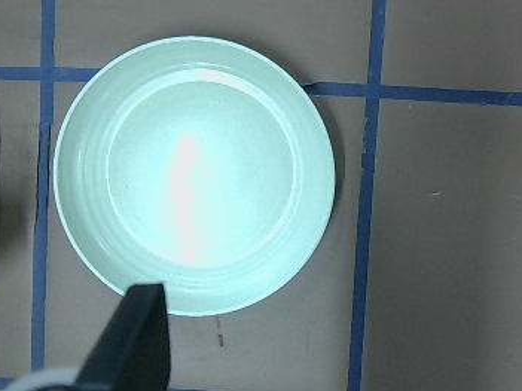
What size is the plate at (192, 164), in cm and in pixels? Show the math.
Real span ≈ 19.8 cm
Edge pixels: (54, 176), (333, 176)
Span in pixels = 333 - 54 = 279 px
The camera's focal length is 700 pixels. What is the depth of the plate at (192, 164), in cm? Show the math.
Depth = focal length · real span / span in pixels = 700 · 19.8 / 279 = 49.7 cm
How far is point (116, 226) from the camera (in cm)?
50.8
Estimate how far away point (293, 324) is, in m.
0.524
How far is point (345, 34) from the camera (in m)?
0.508
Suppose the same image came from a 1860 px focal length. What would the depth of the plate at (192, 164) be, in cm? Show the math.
Depth = focal length · real span / span in pixels = 1860 · 19.8 / 279 = 132.0 cm
